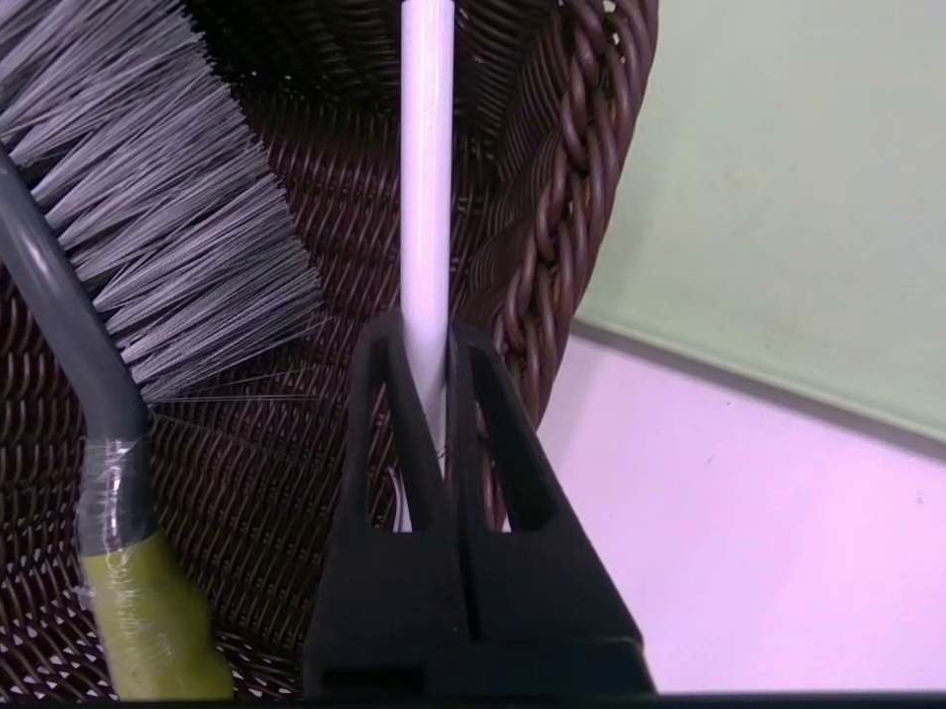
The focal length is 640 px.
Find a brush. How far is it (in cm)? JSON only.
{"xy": [106, 156], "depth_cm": 15.6}
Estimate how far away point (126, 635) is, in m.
0.160
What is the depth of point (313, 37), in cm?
21.1
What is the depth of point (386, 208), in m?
0.245
